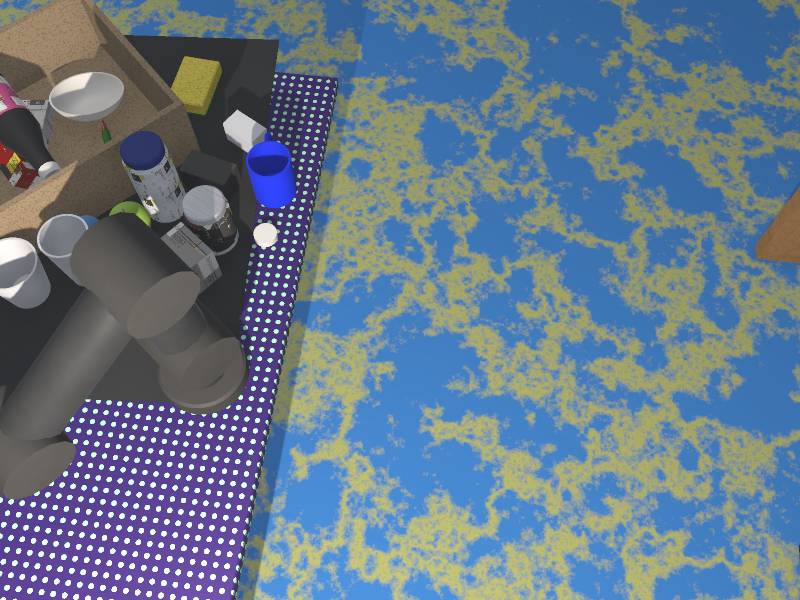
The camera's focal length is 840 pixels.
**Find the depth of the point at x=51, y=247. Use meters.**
1.17 meters

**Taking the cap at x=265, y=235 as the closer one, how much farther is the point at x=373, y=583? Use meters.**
0.43 meters

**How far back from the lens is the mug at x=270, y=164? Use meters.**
1.29 meters

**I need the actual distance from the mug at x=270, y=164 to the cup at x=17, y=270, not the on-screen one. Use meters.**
0.40 meters

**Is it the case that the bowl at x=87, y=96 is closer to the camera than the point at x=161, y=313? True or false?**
false

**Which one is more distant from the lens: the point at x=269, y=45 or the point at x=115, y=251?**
the point at x=269, y=45

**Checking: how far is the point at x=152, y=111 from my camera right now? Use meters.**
1.36 meters

